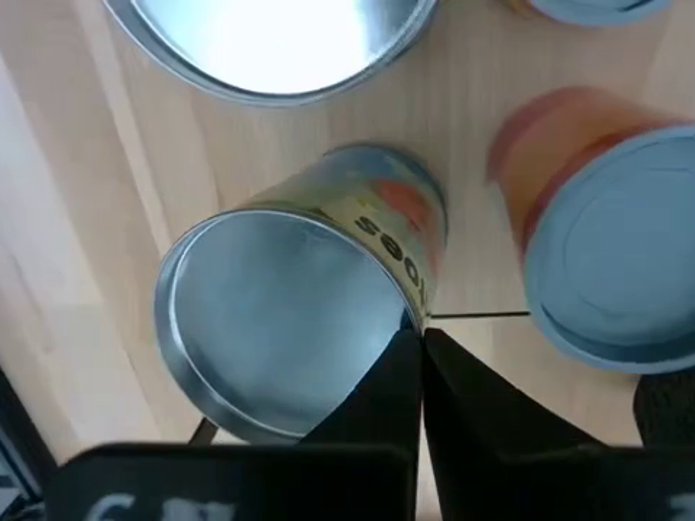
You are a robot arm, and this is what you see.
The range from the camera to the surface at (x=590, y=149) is 11 cm.
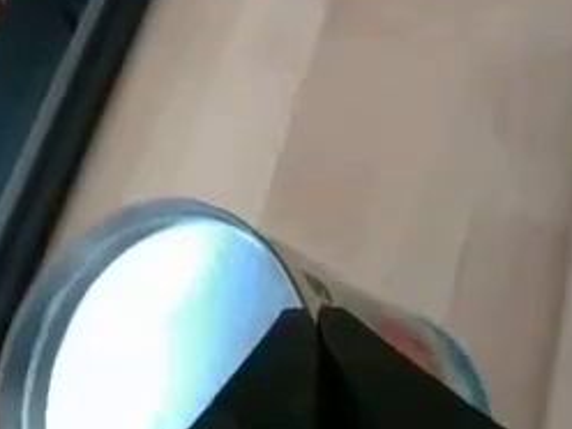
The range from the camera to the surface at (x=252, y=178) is 37 cm.
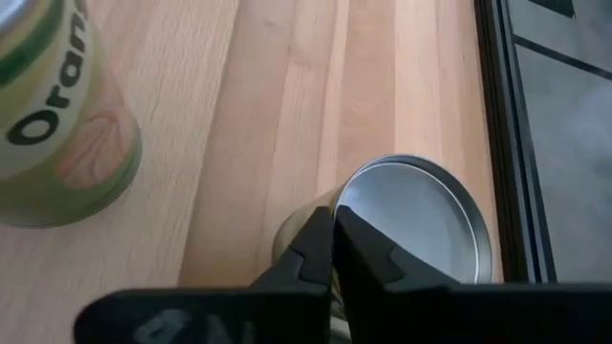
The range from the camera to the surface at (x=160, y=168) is 18 cm.
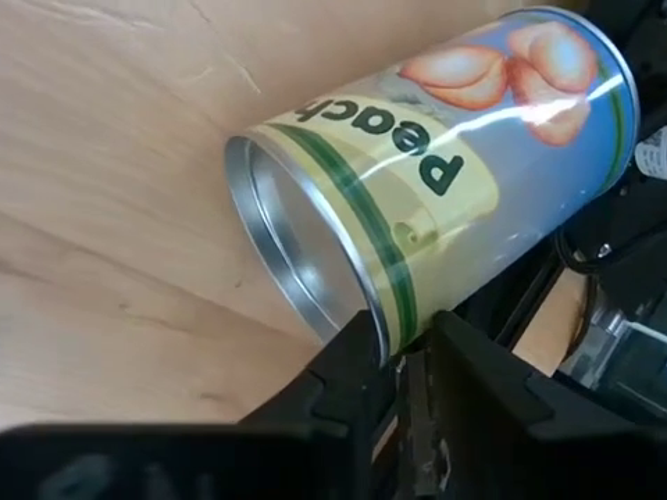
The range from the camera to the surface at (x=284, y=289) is 13 cm.
